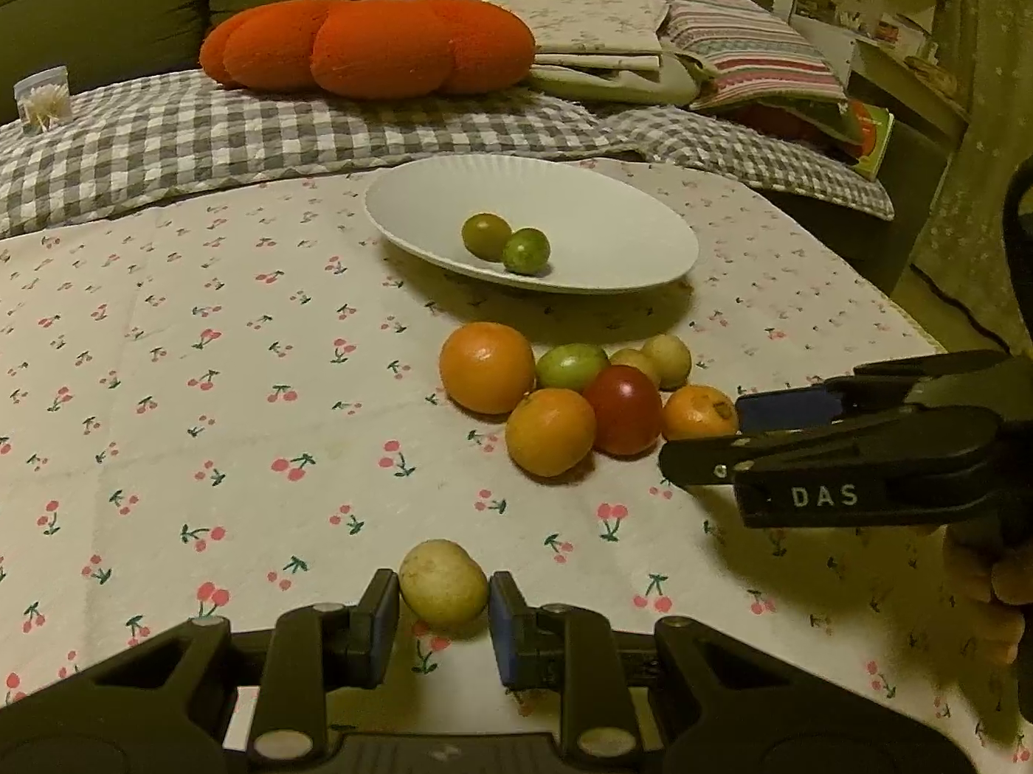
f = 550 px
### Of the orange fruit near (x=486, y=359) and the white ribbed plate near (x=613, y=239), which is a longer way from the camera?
the white ribbed plate

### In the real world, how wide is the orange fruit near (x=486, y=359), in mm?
about 40 millimeters

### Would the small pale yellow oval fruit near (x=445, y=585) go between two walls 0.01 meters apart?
nope

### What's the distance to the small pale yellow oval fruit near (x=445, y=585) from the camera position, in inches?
about 5.7 inches

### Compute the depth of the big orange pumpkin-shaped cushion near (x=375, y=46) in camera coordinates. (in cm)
about 37.9 centimeters

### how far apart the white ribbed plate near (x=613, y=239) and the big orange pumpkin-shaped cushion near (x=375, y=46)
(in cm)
about 27.2 centimeters

